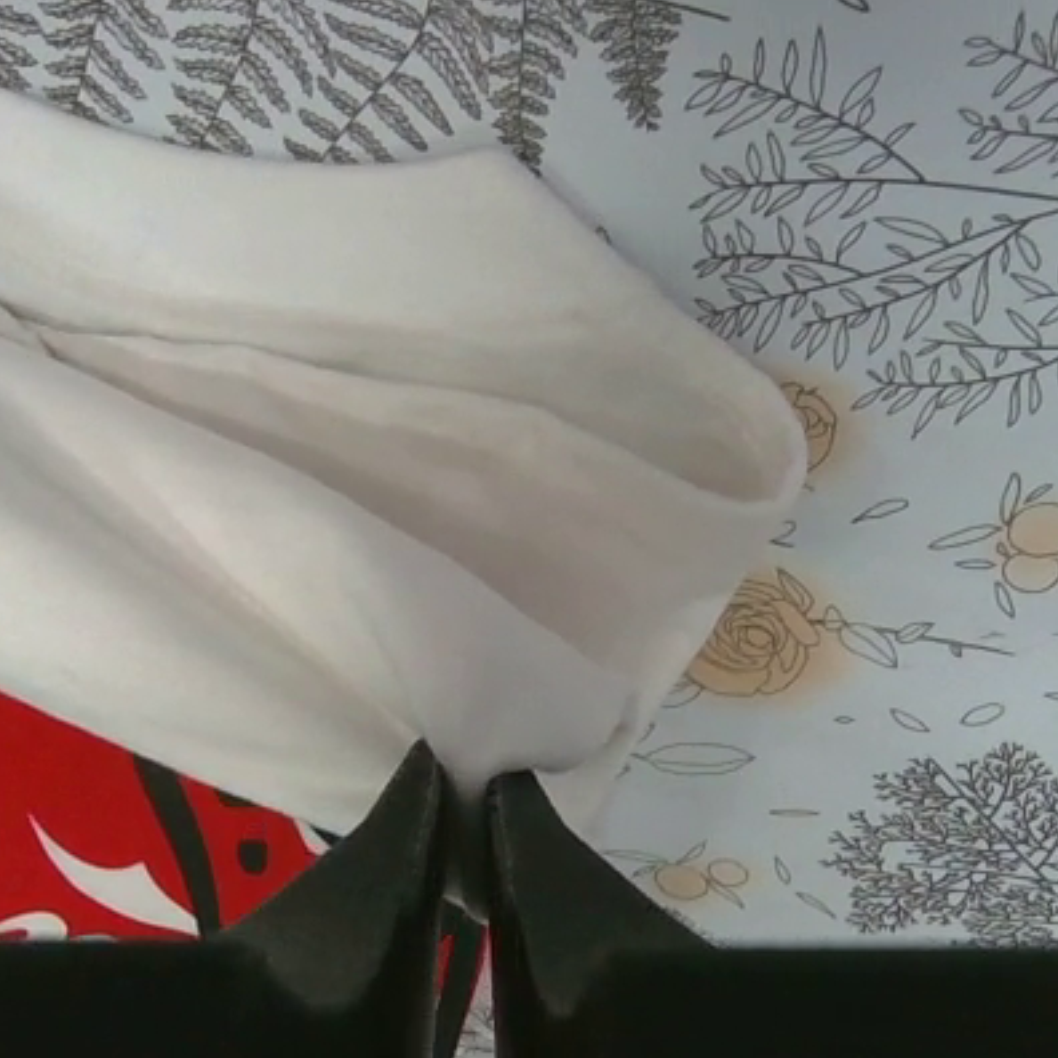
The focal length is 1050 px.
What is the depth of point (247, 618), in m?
0.144
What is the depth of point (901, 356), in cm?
15.4
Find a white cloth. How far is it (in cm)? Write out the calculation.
Position in the image: (418, 479)
Opposite edges: (90, 727), (227, 161)
Size in pixels = √((227 − 90)² + (727 − 161)²) = 582 px
Physical size ≈ 9.0 cm
Depth = focal length × physical size ÷ size in pixels = 1050 × 9.0 ÷ 582 = 16.2 cm
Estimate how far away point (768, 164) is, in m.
0.144
